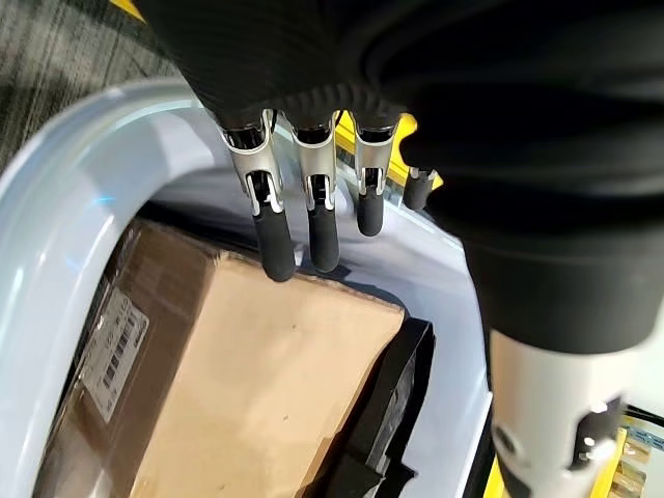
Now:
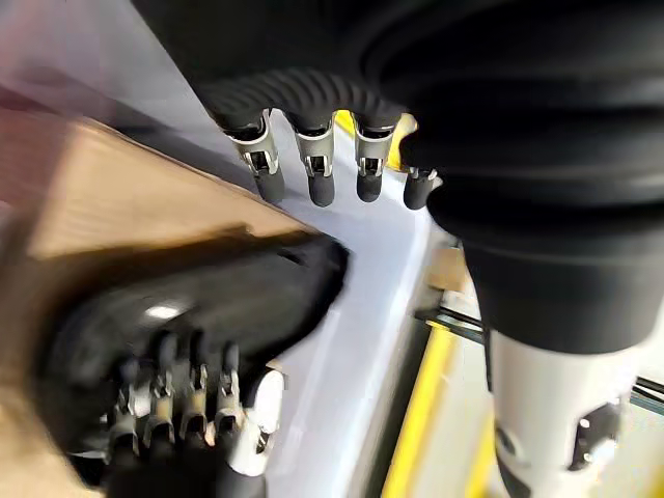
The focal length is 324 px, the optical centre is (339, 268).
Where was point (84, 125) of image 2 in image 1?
[219, 260]
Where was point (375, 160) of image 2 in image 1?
on the gripper
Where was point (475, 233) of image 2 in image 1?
on the gripper
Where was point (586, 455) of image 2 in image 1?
on the gripper
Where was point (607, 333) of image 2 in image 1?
on the gripper
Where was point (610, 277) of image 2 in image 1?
on the gripper
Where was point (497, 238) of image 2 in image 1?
on the gripper
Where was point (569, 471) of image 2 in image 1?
on the gripper
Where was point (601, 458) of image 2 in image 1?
on the gripper
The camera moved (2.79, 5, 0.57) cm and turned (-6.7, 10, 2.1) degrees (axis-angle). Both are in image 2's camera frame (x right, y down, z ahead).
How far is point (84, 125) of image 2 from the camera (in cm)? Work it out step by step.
In image 1: (219, 260)
Lens distortion: small
Without the rotation = (219, 260) rotated by (6.7, -10, -2.1) degrees = (147, 225)
Parallax in y = 225 - 125 = 100 px
Pixels from centre = 225 - 268 = -43 px
Depth = (focal length · move down - pixels from centre · move ahead) / parallax = (324 · 5 - (-43) · 0.57) / 100 = (1620 - (-24.51)) / 100 = 1644.51 / 100 = 16.4 cm
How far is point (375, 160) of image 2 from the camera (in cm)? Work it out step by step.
In image 1: it moves with the camera, so can't triangulate
Depth ≈ 16.0 cm
